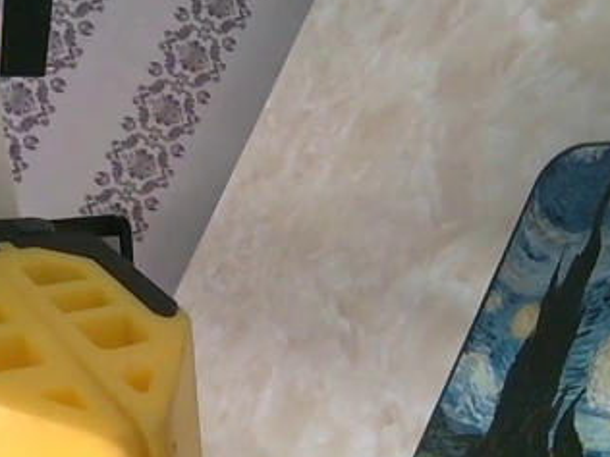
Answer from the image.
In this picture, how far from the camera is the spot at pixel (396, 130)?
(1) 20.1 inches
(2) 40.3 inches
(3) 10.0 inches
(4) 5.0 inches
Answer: 1
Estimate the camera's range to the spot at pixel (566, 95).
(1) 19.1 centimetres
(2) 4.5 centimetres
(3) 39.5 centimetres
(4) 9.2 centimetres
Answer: 3
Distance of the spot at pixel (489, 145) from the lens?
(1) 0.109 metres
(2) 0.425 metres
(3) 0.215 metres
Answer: 2
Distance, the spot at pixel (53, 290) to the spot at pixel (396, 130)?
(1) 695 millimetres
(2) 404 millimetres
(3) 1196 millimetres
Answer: 2
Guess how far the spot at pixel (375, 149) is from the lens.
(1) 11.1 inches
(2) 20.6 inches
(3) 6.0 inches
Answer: 2
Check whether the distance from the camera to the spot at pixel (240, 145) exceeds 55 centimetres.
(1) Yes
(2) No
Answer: 1
